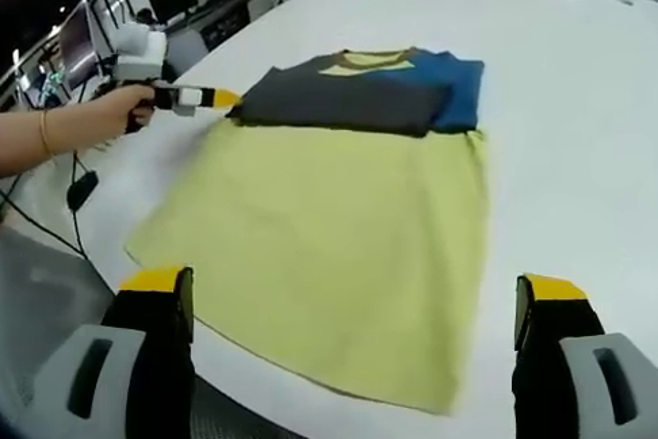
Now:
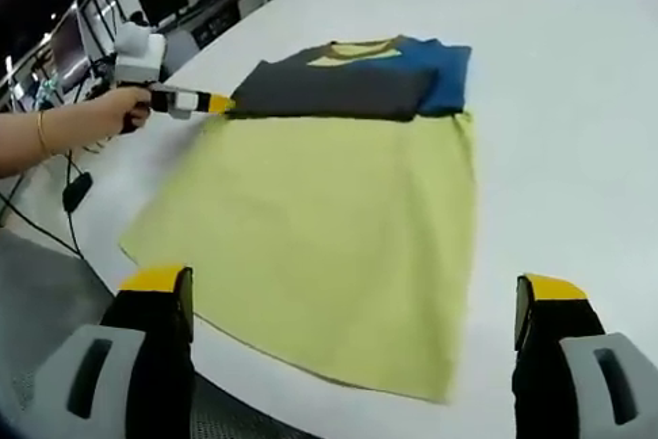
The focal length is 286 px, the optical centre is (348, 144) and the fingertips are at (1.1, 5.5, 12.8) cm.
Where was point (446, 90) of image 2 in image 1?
[459, 106]
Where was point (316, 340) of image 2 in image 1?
[323, 351]
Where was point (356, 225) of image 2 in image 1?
[367, 238]
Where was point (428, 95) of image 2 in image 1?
[441, 111]
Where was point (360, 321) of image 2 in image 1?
[369, 333]
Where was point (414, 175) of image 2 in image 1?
[426, 191]
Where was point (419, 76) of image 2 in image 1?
[432, 91]
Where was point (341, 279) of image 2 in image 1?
[350, 291]
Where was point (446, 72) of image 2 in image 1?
[459, 87]
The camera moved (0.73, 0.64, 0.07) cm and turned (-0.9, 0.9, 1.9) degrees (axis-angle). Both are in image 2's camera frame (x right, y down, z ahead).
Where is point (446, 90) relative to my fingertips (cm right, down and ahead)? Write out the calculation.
Same point in image 1: (459, 106)
Lens distortion: small
Without the rotation = (459, 106) rotated by (0.9, -0.9, -1.9) degrees = (453, 98)
Disparity in y = 98 - 90 = 8 px, too small to triangulate
Estimated depth: about 29.4 cm
Right of the camera: about 10.6 cm
Down from the camera: about -5.9 cm
Offset = (right, down, depth) - fingertips = (10.6, -5.9, 29.4) - (1.1, 5.5, 12.8) = (9.5, -11.4, 16.6) cm
Between the fingers? no
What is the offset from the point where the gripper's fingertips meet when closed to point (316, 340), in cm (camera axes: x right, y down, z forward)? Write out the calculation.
Same point in image 1: (323, 351)
Lens distortion: too large to triangulate
Estimated depth: about 15.0 cm
Right of the camera: about -2.1 cm
Down from the camera: about 12.5 cm
Offset = (right, down, depth) - fingertips = (-2.1, 12.5, 15.0) - (1.1, 5.5, 12.8) = (-3.2, 7.0, 2.2) cm
Between the fingers? no
